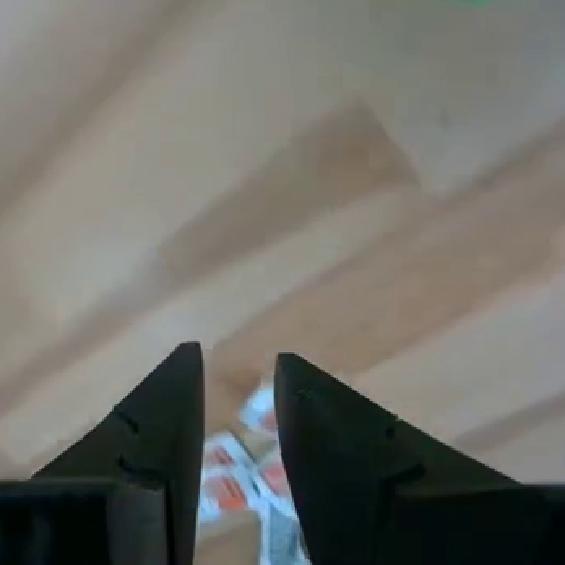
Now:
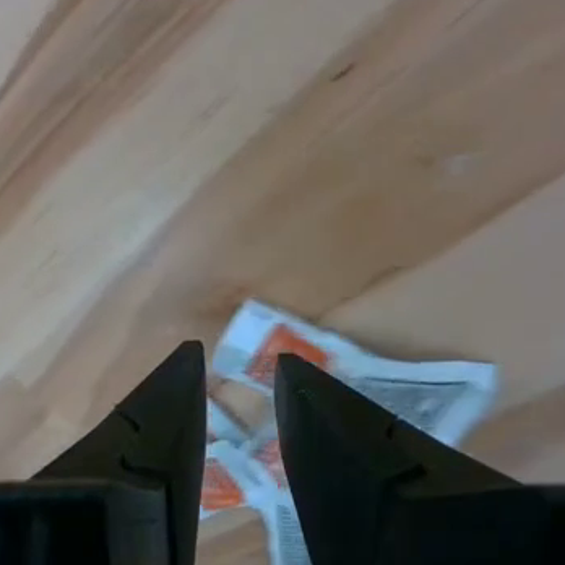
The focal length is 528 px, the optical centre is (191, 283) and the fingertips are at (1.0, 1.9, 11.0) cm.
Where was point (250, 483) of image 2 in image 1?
[254, 492]
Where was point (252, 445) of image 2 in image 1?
[258, 467]
